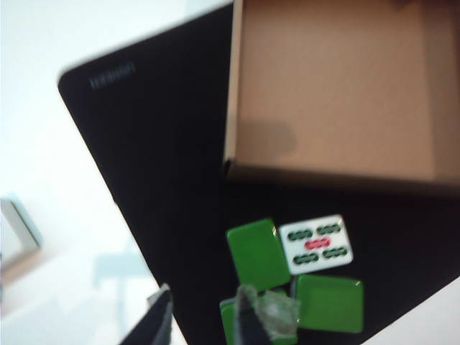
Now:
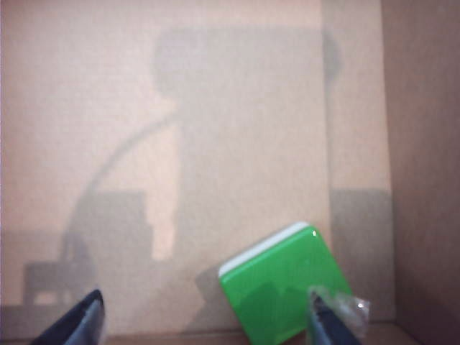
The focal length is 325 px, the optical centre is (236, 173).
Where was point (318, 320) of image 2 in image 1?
on the gripper
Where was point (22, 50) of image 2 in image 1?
[270, 48]
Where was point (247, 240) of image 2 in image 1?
[381, 168]
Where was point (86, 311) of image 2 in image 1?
on the gripper
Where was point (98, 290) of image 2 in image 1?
on the gripper
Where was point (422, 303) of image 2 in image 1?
out of view
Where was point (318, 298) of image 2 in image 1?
on the gripper
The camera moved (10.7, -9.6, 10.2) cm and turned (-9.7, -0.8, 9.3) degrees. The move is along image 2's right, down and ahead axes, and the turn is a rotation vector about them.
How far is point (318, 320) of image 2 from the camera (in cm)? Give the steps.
Same point in image 1: it moves with the camera, so can't triangulate
Estimated depth ≈ 8.6 cm
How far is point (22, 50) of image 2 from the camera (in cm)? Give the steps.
Same point in image 1: (270, 48)
Lens distortion: small
Without the rotation = (270, 48) rotated by (9.7, 0.8, -9.3) degrees = (251, -25)
Parallax in x = 251 − 22 = 229 px
Pixels from centre = 251 − 236 = 15 px
Depth = (focal length × move right − pixels from centre × move ahead) ÷ parallax = (325 × 10.7 − 15 × 10.2) ÷ 229 = (3477.5 − 153) ÷ 229 = 3324.5 ÷ 229 = 14.5 cm
